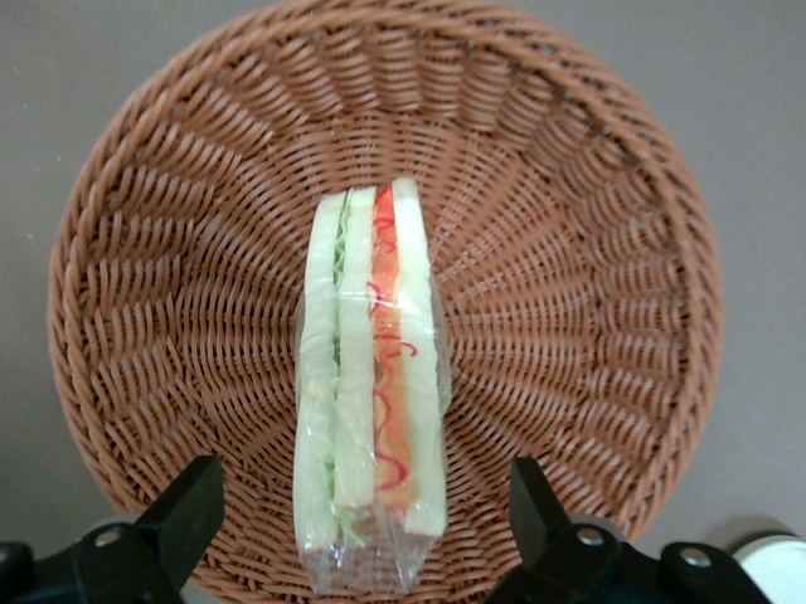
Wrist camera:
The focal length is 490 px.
From the hand camera's perspective, the basket located at [592, 228] is offset from the gripper centerline by 8 cm up.
From the hand camera's perspective, the sandwich located at [373, 379] is offset from the gripper centerline by 3 cm up.
To grasp the basket located at [592, 228], the jaws have to slide right.
In the gripper's forward direction, the gap from the tips to the basket located at [592, 228] measures 9 cm.
